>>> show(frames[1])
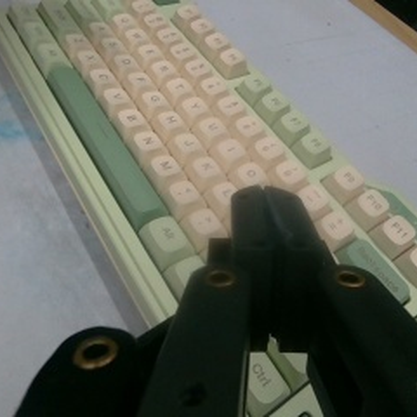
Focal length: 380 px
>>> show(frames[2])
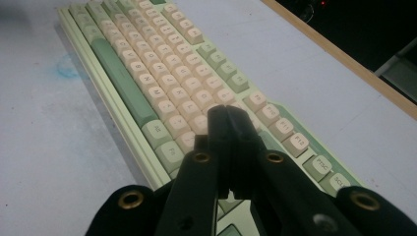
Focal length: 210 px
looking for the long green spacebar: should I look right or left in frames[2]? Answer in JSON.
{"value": "left"}
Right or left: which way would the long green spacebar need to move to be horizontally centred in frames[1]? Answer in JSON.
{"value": "right"}
